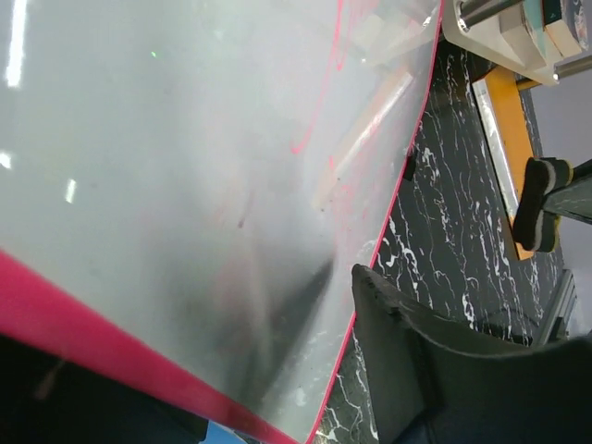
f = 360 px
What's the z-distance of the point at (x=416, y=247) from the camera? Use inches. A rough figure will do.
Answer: Roughly 15 in.
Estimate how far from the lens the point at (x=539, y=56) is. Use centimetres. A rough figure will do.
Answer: Roughly 52 cm.
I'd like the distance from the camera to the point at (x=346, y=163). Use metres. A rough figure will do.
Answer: Roughly 0.23 m.
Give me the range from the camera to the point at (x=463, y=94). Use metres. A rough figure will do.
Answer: Roughly 0.52 m.
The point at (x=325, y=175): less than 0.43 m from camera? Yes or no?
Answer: Yes.
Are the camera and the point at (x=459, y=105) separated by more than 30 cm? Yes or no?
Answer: Yes.
